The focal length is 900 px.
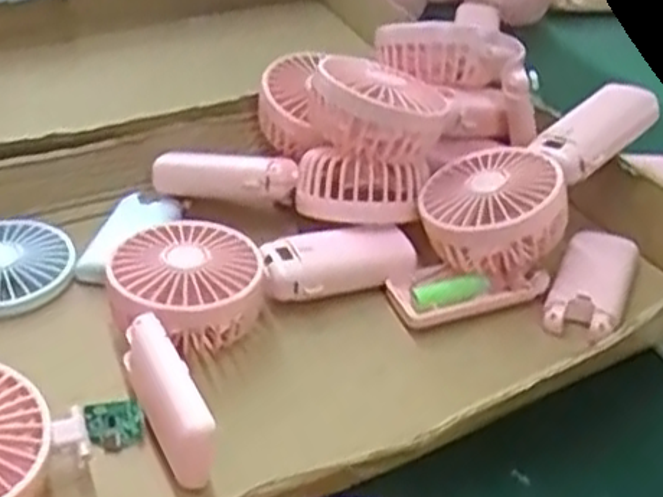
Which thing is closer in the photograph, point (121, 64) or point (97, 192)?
point (97, 192)

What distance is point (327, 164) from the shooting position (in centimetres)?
58.5

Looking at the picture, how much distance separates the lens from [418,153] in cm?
56.6

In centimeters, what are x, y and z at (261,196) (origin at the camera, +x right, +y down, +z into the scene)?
(-4.7, -3.5, 60.7)

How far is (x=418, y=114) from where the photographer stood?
1.804 ft

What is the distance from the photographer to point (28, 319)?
54.9 centimetres

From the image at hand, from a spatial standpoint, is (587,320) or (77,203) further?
(77,203)

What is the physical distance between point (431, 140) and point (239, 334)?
0.174 metres

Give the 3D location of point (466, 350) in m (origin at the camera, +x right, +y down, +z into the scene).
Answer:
(0.080, 0.061, 0.536)

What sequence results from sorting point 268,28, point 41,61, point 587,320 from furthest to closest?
point 268,28 > point 41,61 > point 587,320

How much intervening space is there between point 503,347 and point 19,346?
0.963 ft

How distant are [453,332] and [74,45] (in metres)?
0.499

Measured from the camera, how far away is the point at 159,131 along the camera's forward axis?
636mm

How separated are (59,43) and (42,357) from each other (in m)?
0.391

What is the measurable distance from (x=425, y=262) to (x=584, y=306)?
100mm

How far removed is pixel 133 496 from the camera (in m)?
0.461

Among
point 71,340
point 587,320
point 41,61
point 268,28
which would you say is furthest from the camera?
point 268,28

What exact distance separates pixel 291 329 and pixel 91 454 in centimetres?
14.7

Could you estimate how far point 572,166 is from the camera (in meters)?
0.557

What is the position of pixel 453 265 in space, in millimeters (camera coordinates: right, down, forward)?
(74, 10, 547)

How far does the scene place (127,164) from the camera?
2.063ft

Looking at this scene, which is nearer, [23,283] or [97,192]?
[23,283]

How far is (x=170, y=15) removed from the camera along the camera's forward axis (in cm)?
89.4
